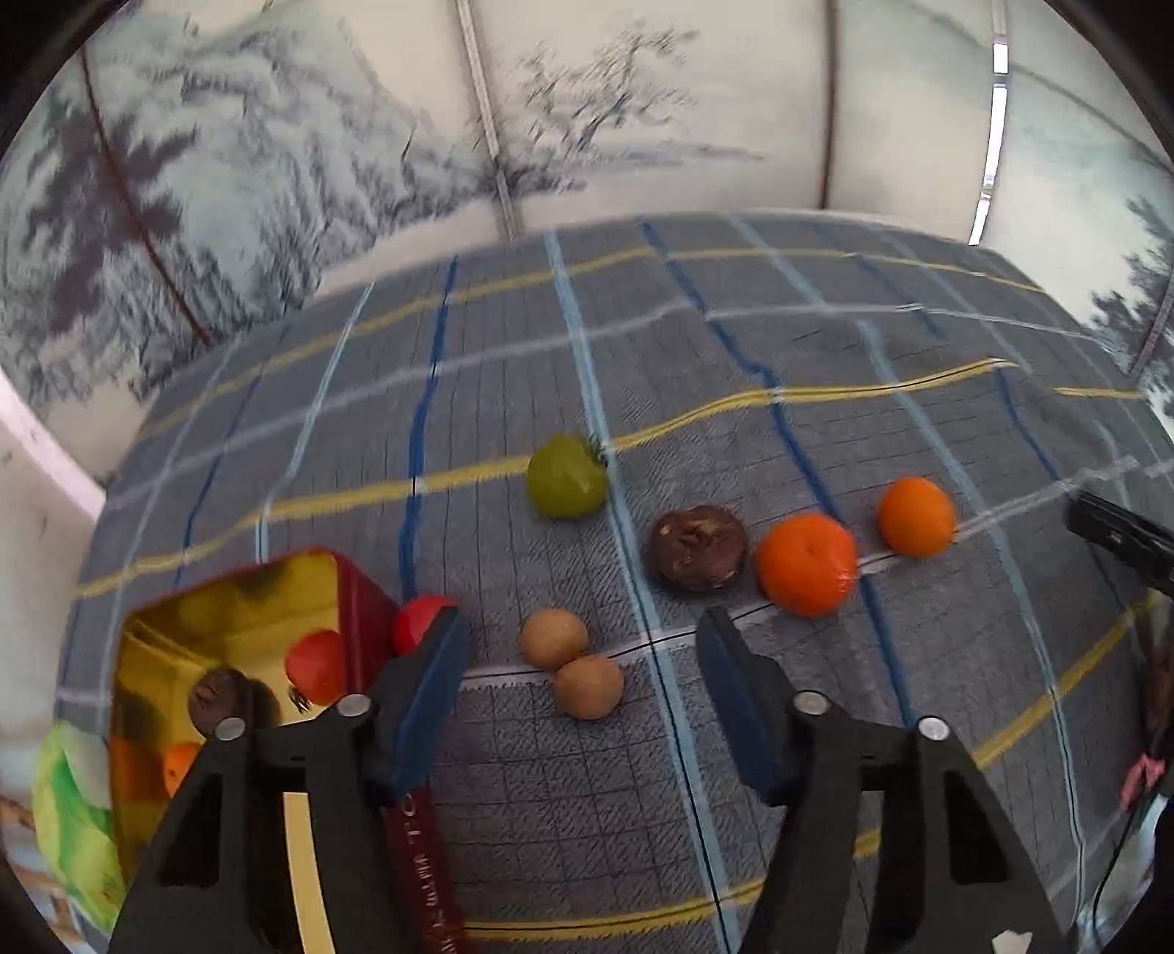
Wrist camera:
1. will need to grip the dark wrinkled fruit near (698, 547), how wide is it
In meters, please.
0.043 meters.
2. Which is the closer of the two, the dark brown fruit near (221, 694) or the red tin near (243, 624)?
The dark brown fruit.
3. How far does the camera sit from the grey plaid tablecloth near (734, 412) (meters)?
0.234 meters.
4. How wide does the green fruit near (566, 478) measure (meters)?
0.036 meters.
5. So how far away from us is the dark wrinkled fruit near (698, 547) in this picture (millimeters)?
172 millimeters.
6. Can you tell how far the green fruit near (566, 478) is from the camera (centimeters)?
19.4 centimeters.
